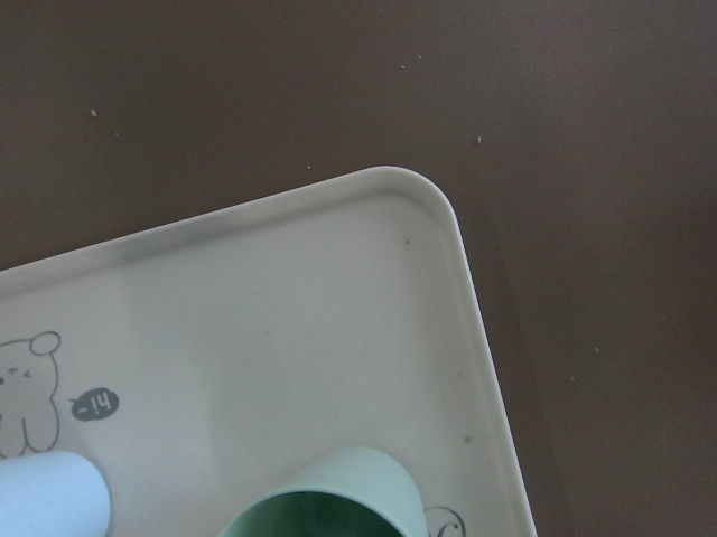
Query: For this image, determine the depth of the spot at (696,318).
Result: About 8.8 inches.
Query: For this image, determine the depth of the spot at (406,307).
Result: About 9.7 inches.
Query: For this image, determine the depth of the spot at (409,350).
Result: About 9.6 inches.
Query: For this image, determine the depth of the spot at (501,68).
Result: About 9.8 inches.
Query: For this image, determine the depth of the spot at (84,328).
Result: About 10.9 inches.
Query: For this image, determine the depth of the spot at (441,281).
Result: About 9.6 inches.
